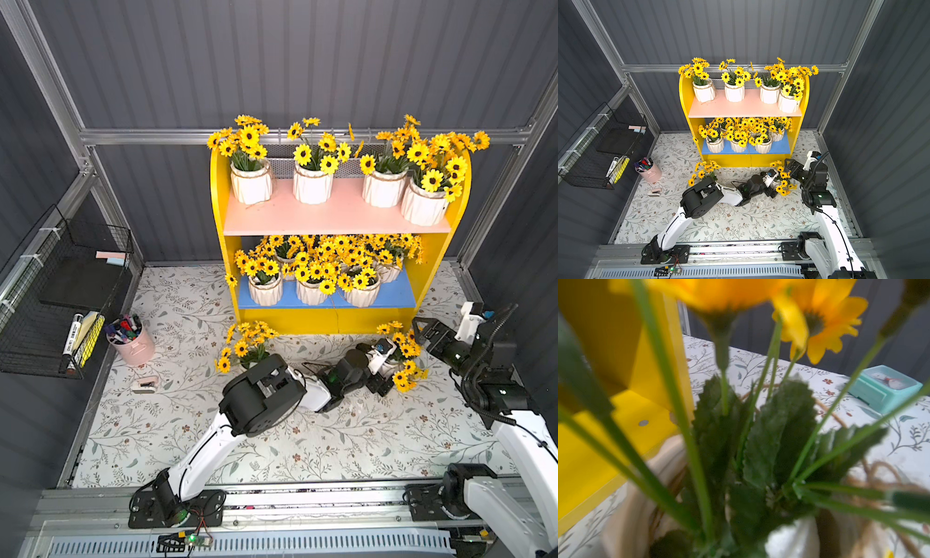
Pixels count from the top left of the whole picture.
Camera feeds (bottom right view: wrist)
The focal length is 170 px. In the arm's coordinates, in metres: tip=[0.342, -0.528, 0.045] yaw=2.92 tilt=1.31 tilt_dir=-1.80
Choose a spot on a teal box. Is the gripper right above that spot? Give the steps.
Teal box: pixel (884, 387)
Spot straight below the gripper: (738, 550)
Offset right in the picture ≈ 0.182 m
Offset up in the picture ≈ 0.164 m
Picture right, in the arm's axes = (cos(yaw), sin(yaw)) = (cos(2.92), sin(2.92)) = (-0.976, 0.220)
Picture up, in the arm's axes = (-sin(yaw), cos(yaw)) = (-0.220, -0.976)
Move = offset right · picture right + offset up · picture up = 0.182 · (-0.976, 0.220) + 0.164 · (-0.220, -0.976) = (-0.214, -0.120) m
Target = tip + move = (0.342, -0.528) + (-0.214, -0.120) = (0.128, -0.648) m
Length of the move = √((-0.214)² + (-0.120)²) = 0.245 m
Lined up (within 0.02 m)? 0.245 ≥ 0.02, so no
